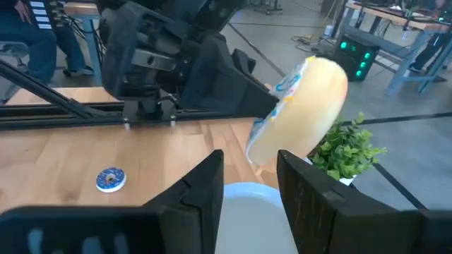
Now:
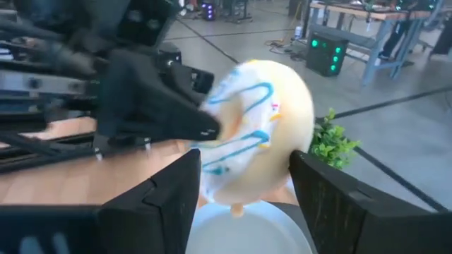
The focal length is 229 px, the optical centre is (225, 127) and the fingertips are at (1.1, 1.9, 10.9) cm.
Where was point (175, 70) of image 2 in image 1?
[238, 55]
